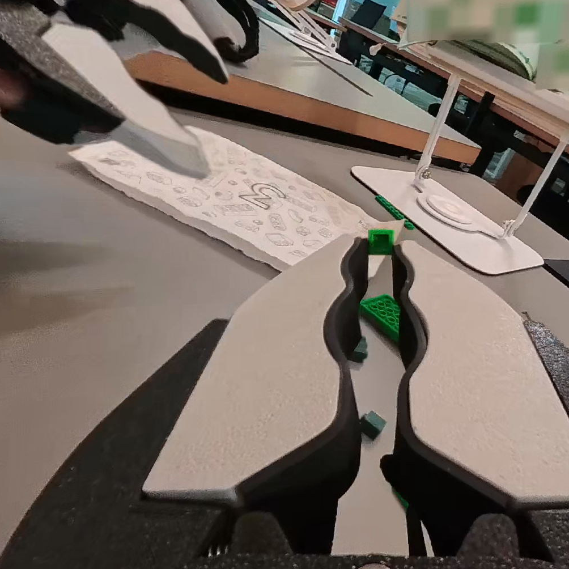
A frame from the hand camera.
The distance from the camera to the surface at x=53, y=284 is 25.0 cm.
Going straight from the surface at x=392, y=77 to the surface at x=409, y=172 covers 300.6 cm.
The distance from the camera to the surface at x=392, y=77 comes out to 321.5 cm.
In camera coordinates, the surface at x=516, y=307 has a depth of 38.3 cm.
